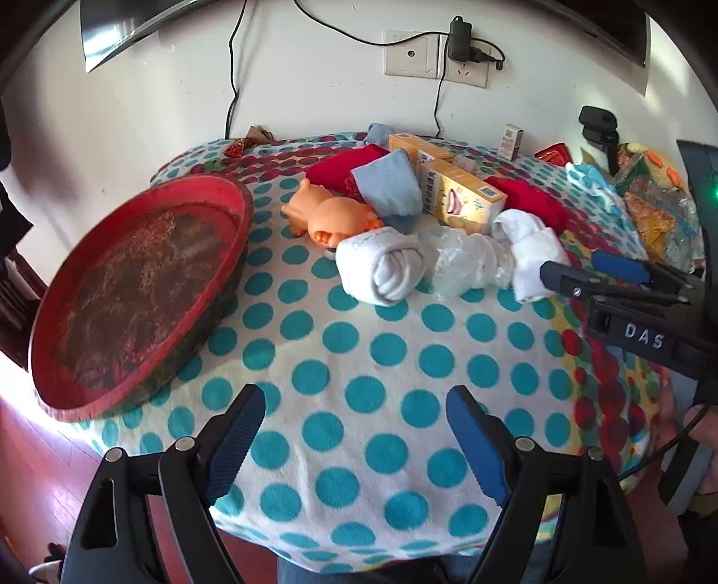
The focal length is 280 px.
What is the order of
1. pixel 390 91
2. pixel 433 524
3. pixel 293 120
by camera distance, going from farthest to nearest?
pixel 293 120
pixel 390 91
pixel 433 524

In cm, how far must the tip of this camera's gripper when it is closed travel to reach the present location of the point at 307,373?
5.1

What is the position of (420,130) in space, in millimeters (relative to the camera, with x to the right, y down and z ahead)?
(116, -314, 400)

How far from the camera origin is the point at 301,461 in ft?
0.454

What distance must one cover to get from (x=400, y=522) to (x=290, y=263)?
207 millimetres

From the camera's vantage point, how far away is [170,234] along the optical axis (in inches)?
10.66

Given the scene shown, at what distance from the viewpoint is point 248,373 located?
0.562 ft

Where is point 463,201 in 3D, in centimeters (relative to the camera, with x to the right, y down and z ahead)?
(9.8, -9.8, 21.9)

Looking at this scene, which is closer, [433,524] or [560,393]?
[433,524]

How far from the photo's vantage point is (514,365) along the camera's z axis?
16.6 centimetres

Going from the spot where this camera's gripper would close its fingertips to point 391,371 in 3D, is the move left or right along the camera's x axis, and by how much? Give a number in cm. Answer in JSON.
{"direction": "right", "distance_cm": 2.4}

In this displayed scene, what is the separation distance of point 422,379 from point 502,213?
0.528 feet

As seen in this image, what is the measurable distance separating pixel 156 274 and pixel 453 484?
0.313 m

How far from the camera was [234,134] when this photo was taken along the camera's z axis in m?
0.407

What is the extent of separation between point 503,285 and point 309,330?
0.154 metres

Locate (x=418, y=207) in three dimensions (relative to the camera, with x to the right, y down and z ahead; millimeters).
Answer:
(57, -90, 226)

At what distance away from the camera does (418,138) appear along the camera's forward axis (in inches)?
11.06

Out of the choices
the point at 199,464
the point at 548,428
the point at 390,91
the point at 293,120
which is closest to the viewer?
the point at 199,464

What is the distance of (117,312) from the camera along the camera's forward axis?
20.5cm

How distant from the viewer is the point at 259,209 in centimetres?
28.4

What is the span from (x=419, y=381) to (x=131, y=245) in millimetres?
377

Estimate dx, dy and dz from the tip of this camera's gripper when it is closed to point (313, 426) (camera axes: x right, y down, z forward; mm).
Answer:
(-24, 33, 20)

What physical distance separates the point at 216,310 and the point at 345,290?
9.4cm

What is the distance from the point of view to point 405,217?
0.746ft

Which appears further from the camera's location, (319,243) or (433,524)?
(319,243)

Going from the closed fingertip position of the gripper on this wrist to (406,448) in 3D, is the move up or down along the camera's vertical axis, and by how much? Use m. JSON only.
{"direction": "down", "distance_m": 0.044}

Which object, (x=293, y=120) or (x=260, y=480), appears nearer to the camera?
(x=260, y=480)
